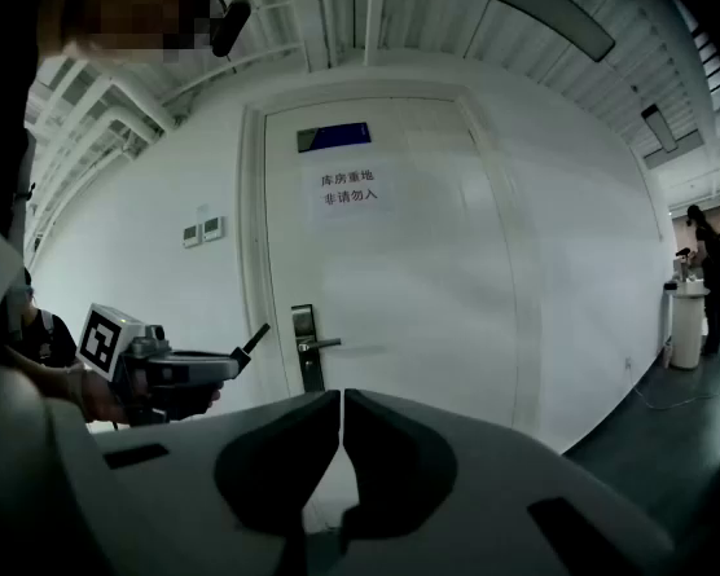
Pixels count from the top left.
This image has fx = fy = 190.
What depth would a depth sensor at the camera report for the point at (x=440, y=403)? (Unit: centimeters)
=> It's roughly 63.1 cm from the lens.
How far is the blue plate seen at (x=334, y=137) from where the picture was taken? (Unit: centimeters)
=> 68.9 cm from the camera.
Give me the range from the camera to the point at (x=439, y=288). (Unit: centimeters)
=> It's roughly 66.1 cm from the lens.
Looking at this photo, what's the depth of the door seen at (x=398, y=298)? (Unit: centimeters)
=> Roughly 65.3 cm from the viewpoint.
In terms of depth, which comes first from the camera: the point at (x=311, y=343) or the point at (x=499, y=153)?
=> Closer: the point at (x=311, y=343)
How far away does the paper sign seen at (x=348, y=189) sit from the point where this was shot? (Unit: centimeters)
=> About 67.5 cm from the camera.
